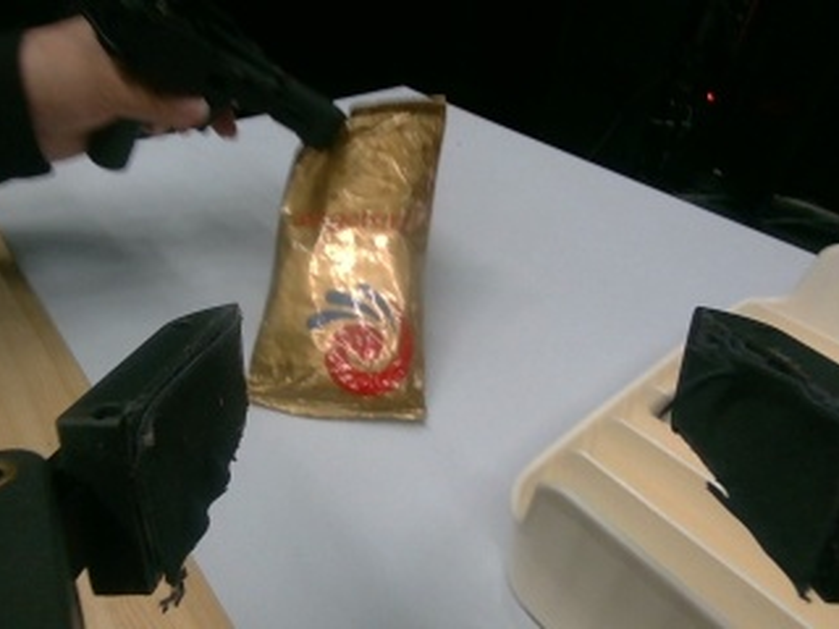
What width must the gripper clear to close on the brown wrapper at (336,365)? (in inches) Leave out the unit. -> 3.2
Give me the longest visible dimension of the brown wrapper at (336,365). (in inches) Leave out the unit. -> 7.0
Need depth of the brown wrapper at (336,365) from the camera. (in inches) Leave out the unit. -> 11.7
